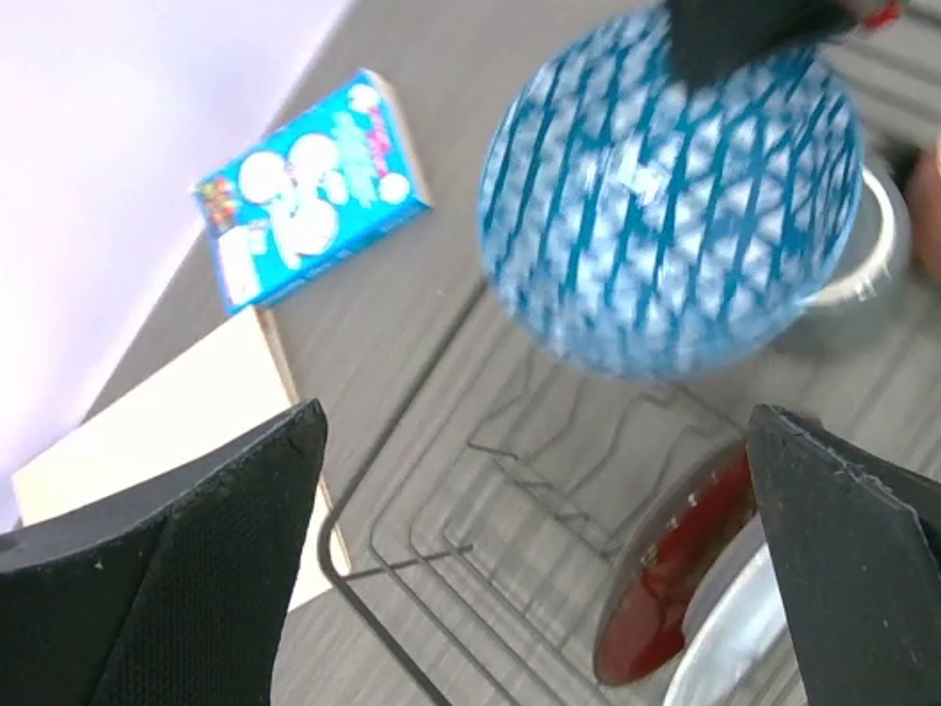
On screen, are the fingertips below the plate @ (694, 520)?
No.
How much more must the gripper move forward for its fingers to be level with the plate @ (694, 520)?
Along the gripper's pointing direction, the plate @ (694, 520) lies ahead of the fingertips by 4.0 centimetres.
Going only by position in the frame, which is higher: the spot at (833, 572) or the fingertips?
The fingertips are higher in the frame.
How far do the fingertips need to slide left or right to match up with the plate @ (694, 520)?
The lateral move that lines the hand up with the plate @ (694, 520) is 5.8 centimetres right.
